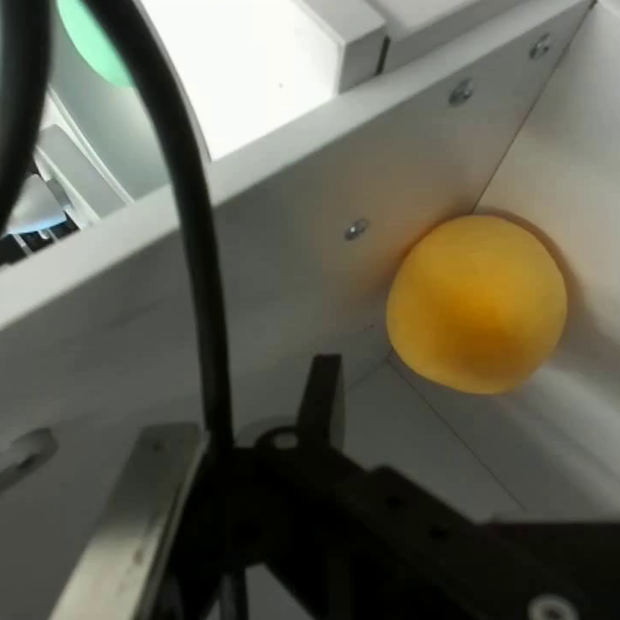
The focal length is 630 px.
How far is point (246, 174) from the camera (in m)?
0.13
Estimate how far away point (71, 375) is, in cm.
12.7
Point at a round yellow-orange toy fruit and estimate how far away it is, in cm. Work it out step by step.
Pixel: (476, 303)
Opposite edges: (449, 387), (508, 219)
Size in pixels = sqrt((508 - 449)^2 + (387 - 219)^2) = 178 px
True size ≈ 6.6 cm
Distance = focal length * true size / size in pixels = 630 * 6.6 / 178 = 23.4 cm
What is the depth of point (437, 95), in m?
0.15
